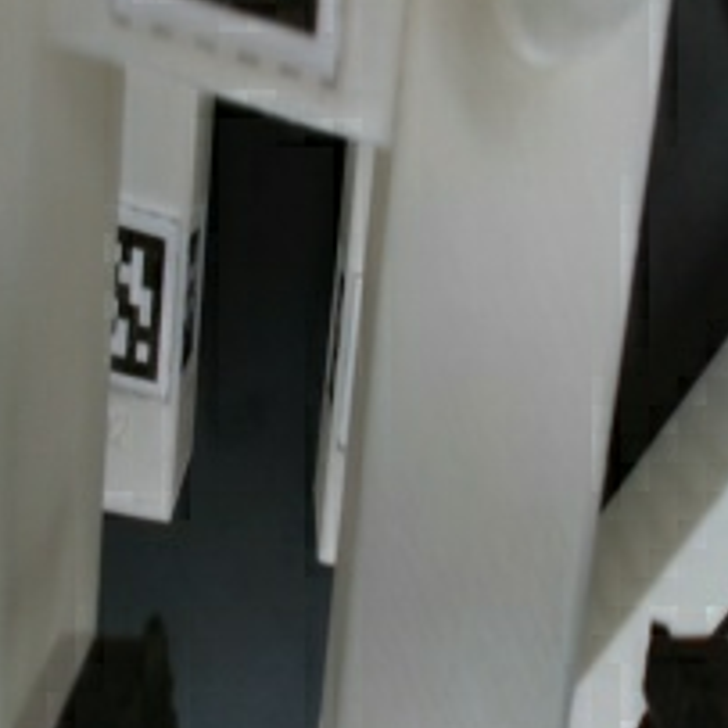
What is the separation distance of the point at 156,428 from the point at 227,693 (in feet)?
0.239

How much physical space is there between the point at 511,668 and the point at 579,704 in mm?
97

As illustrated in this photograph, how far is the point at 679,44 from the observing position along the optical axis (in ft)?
0.545

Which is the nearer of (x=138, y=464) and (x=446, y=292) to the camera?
(x=446, y=292)

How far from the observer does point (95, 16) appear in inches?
2.82

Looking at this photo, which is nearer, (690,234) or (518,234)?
(518,234)

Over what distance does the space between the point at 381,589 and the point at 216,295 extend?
105 mm

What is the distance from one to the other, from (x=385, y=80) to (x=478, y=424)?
30mm

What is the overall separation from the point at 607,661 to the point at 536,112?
0.409ft

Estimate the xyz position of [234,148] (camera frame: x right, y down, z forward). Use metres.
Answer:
(-0.038, -0.035, 0.166)

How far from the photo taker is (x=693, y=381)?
0.608ft

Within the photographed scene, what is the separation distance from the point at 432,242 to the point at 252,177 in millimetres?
102

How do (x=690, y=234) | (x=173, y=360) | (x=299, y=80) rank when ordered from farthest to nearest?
(x=690, y=234) → (x=173, y=360) → (x=299, y=80)

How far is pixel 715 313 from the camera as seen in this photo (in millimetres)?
181

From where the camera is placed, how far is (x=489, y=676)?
0.087 meters

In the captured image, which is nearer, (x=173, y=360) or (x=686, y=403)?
(x=173, y=360)

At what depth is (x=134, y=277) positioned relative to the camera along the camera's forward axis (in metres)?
0.143

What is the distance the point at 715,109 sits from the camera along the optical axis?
170 millimetres

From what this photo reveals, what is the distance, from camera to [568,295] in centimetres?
7.9

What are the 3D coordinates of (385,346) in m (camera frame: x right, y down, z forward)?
(0.003, -0.001, 0.079)

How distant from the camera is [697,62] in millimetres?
167

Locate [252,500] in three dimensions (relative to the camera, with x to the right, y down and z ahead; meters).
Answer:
(-0.036, 0.025, 0.186)

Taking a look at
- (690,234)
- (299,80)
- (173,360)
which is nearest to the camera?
(299,80)
